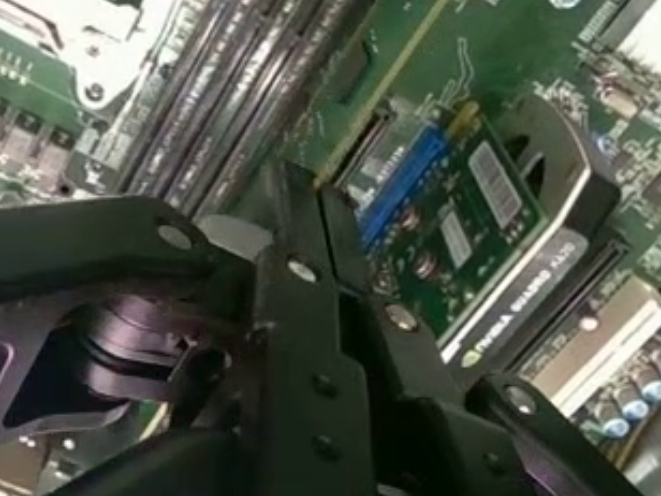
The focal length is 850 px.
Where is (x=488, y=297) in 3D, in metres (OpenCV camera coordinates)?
(0.033, 0.010, 0.184)

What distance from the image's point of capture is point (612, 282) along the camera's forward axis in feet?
0.879

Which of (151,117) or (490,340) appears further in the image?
(151,117)

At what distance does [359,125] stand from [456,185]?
0.037 m

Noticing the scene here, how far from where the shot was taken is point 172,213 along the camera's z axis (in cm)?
12.5

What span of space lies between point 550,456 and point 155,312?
0.185 feet

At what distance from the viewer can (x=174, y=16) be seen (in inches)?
8.47

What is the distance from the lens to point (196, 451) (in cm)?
8.6

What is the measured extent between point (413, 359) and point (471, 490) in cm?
3.4

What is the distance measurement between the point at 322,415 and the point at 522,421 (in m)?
0.041

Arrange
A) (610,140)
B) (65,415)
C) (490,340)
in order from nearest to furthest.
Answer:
(65,415), (490,340), (610,140)

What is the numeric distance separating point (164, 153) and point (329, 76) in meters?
0.051

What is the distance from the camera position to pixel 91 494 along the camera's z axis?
75 mm

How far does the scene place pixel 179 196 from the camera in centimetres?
24.2

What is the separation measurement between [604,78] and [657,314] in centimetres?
7.2

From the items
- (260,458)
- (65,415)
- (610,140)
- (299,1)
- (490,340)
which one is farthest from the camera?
(610,140)

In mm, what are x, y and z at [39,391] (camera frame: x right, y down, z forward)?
(-36, 18, 103)

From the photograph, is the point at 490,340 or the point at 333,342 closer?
the point at 333,342

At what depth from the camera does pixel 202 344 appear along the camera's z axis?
4.58 inches

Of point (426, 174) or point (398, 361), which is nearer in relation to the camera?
point (398, 361)

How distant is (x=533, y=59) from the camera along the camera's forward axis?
0.230m

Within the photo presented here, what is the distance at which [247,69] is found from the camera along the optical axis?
224 millimetres

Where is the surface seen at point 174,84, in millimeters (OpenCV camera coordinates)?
(-42, -44, 225)
